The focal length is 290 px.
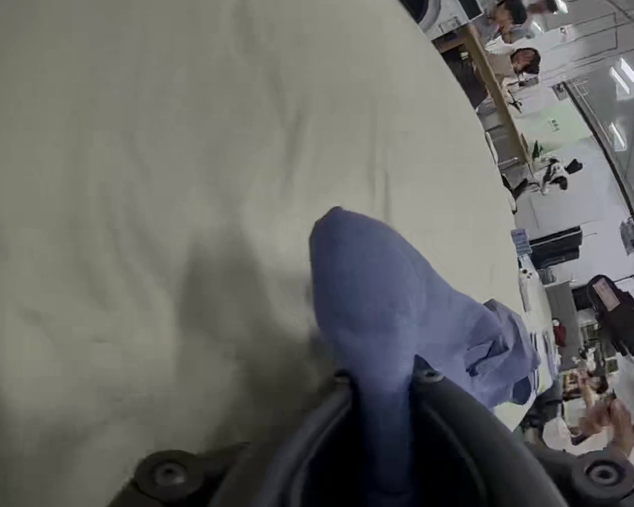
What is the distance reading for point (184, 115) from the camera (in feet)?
0.380

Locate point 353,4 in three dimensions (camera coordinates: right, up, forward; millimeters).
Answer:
(30, 343, 303)

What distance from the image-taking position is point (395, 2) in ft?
1.892

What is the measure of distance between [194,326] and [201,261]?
0.025m

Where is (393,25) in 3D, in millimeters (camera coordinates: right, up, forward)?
(125, 443, 433)

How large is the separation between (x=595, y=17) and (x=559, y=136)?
3730 mm

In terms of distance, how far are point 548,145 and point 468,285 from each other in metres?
5.242

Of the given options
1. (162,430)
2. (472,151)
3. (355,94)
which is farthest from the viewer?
(472,151)

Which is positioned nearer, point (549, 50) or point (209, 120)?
point (209, 120)

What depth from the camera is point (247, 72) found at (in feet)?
0.478

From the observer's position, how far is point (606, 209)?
3.452 meters

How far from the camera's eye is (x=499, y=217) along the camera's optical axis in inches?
26.24

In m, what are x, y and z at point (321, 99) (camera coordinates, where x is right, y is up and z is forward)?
(-0.001, 0.111, 0.193)

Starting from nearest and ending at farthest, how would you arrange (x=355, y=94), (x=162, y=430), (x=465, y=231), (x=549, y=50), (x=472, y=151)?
(x=162, y=430) < (x=355, y=94) < (x=465, y=231) < (x=472, y=151) < (x=549, y=50)

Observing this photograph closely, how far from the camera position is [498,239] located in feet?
1.883

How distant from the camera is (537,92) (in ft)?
14.887

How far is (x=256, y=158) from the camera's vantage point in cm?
14.2

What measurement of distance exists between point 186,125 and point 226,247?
5.8 cm

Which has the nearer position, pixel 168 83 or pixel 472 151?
pixel 168 83

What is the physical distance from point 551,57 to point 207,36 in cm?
743.7

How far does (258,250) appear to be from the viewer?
5.26 inches

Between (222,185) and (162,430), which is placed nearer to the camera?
(162,430)

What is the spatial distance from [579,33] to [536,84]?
67.47 inches
